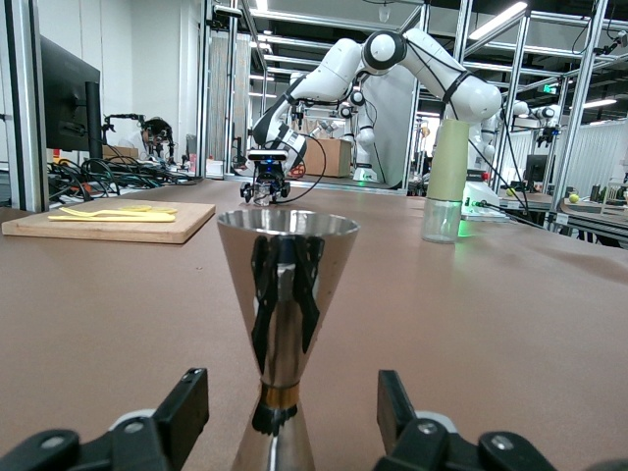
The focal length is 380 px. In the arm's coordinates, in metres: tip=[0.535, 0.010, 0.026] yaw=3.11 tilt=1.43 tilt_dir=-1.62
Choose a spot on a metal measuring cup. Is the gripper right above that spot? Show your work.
Metal measuring cup: at (282, 324)
Going straight down, the gripper lands at: (293, 383)
Error right in the image ≈ -0.004 m
Error up in the image ≈ -0.038 m (as if seen from straight overhead; perspective puts the point's pixel above the landing spot)
Image right, in the arm's axes = (cos(yaw), sin(yaw)) = (cos(3.11), sin(3.11)) = (-1.000, 0.032)
Image up, in the arm's axes = (-sin(yaw), cos(yaw)) = (-0.032, -1.000)
Move = error right × image right + error up × image up = -0.004 × (-1.000, 0.032) + (-0.038) × (-0.032, -1.000) = (0.005, 0.038) m
New position = tip + move = (0.535, 0.010) + (0.005, 0.038) = (0.540, 0.048) m
Length of the move = √(0.005² + 0.038²) = 0.038 m
Lined up (within 0.02 m)? 0.038 ≥ 0.02, so no
